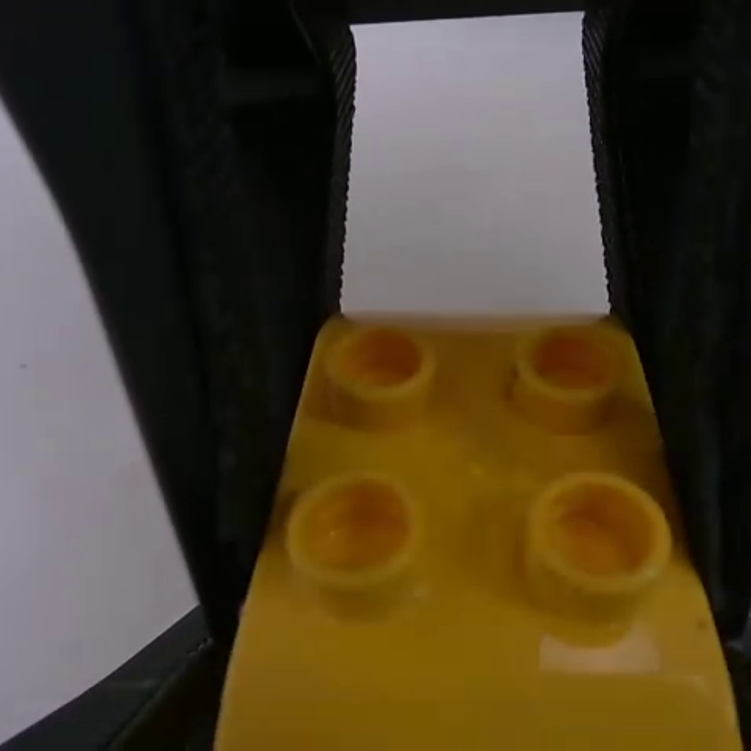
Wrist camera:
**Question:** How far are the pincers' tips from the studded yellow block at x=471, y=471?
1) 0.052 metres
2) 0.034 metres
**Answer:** 1

